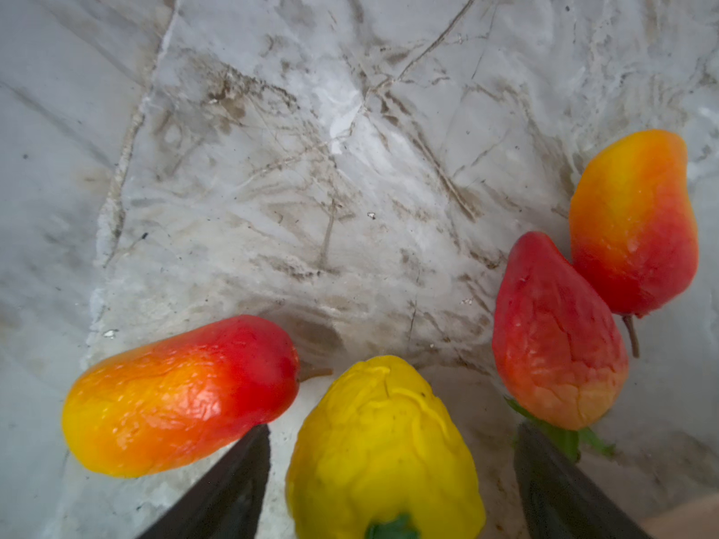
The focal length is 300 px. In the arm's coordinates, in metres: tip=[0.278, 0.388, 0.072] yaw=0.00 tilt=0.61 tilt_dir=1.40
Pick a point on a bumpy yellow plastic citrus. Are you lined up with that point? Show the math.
Bumpy yellow plastic citrus: pixel (379, 448)
Where the gripper would land, going straight down: (390, 438)
Offset right in the image: about -0.005 m
Offset up in the image: about 0.001 m
Image right, in the arm's axes = (cos(yaw), sin(yaw)) = (cos(0.00), sin(0.00)) = (1.000, 0.000)
Image up, in the arm's axes = (-sin(yaw), cos(yaw)) = (0.000, 1.000)
Move = offset right * image right + offset up * image up = -0.005 * (1.000, 0.000) + 0.001 * (0.000, 1.000) = (-0.005, 0.001) m
Goal = tip + move = (0.278, 0.388) + (-0.005, 0.001) = (0.273, 0.389) m
Distance to move = sqrt((-0.005)^2 + 0.001^2) = 0.005 m
Lined up (within 0.02 m)? 0.005 < 0.02, so yes
